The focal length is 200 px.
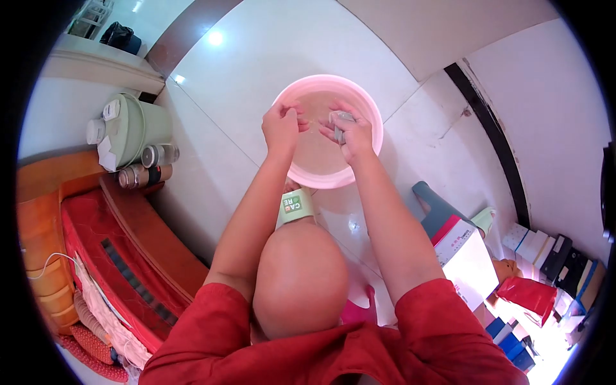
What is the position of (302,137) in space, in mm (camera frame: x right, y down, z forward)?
(-48, -171, 592)

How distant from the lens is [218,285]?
219mm

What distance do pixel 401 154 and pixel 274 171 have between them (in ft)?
1.675

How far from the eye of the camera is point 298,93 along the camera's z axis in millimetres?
502

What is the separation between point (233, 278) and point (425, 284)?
26.3 cm

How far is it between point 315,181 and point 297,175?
0.053m

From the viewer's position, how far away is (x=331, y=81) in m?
0.453

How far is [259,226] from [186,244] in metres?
0.720

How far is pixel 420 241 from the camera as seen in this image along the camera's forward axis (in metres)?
0.241

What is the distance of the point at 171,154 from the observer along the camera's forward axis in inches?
23.85

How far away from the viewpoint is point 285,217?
59.0 centimetres

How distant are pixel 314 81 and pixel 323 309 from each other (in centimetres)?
49.6

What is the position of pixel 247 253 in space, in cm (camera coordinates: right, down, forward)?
(-10.4, 9.0, 26.8)

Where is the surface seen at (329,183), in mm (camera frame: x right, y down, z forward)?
(33, -26, 565)

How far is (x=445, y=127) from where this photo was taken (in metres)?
0.617

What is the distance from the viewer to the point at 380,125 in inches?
20.31

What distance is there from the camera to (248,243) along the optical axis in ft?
0.900
